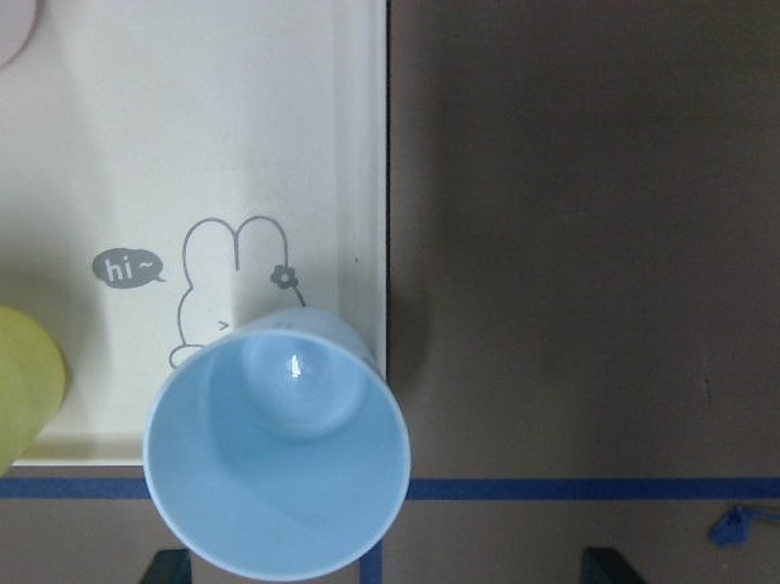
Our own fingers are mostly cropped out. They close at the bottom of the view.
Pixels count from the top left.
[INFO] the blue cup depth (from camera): 0.254 m
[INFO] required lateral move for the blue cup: left
